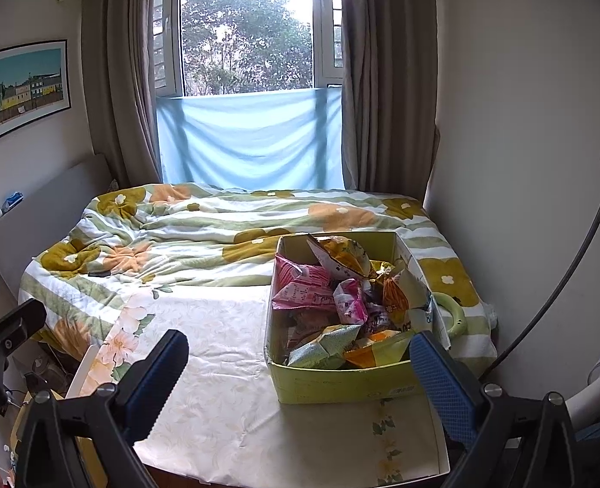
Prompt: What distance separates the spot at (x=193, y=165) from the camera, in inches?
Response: Approximately 66.2 in.

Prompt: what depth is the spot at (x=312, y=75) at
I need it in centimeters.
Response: About 135.7 cm from the camera.

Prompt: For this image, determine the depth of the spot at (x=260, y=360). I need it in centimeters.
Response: I'd say 44.8 cm.

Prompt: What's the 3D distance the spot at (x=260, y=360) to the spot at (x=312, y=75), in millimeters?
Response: I'd say 1535 mm.

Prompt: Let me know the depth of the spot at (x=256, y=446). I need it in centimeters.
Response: About 31.0 cm.

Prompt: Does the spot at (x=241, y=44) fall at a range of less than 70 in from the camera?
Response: yep

